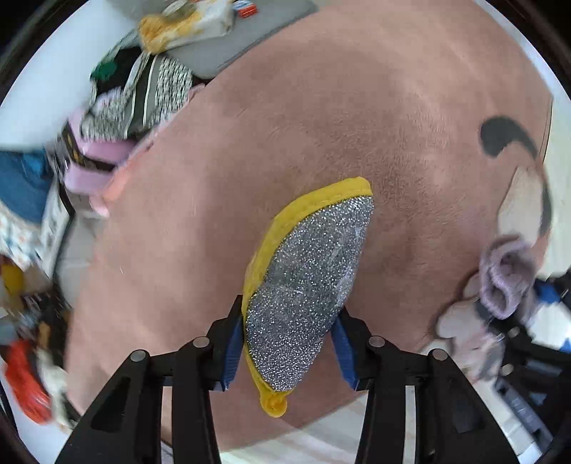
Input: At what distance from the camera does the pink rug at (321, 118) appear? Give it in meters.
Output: About 0.108 m.
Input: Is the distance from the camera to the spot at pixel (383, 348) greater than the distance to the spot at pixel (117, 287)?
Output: no
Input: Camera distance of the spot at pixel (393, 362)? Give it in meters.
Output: Roughly 0.062 m.
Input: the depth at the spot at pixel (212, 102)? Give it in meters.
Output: 0.112 m, roughly.
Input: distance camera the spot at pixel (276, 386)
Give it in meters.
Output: It's about 0.100 m away.
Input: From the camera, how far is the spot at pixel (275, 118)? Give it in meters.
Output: Depth: 0.111 m.
